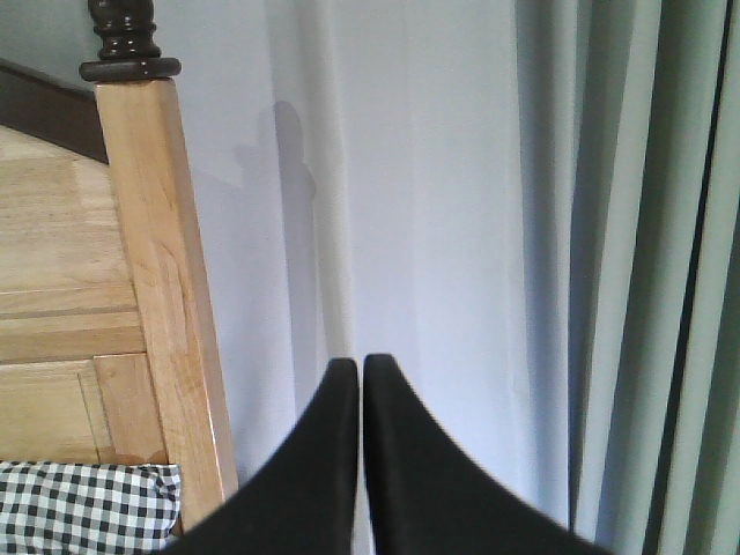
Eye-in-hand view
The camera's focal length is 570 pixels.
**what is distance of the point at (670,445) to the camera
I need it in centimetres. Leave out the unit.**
89.3

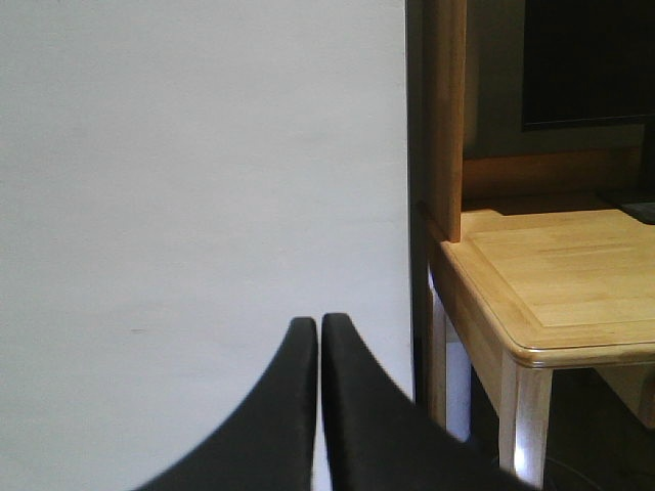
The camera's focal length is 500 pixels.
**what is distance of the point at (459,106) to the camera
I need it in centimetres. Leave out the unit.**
74.4

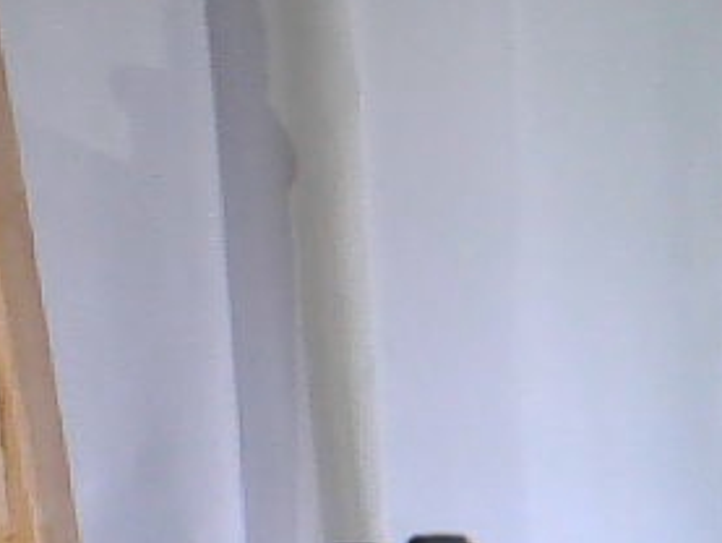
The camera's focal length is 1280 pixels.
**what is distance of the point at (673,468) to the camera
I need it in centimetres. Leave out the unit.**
75.1

